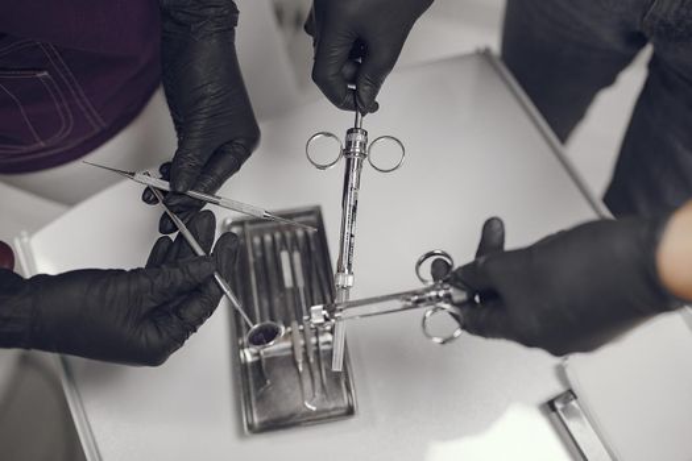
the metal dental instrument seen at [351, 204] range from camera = 69.0 centimeters
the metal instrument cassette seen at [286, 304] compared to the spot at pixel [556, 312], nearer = The spot at pixel [556, 312]
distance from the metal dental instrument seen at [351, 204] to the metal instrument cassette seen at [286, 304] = 11.1 centimeters
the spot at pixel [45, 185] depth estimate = 87.2 centimeters
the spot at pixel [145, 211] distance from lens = 79.5 centimeters
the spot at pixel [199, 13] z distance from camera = 77.4 centimeters
